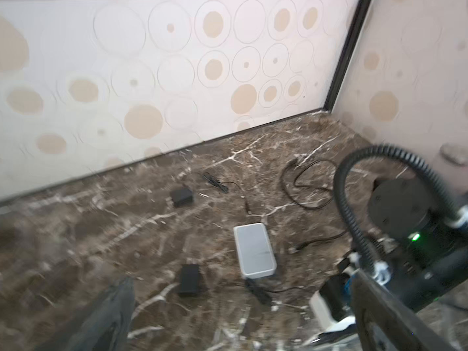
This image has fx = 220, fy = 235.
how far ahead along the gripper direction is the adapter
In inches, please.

9

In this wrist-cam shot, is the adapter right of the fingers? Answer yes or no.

No.

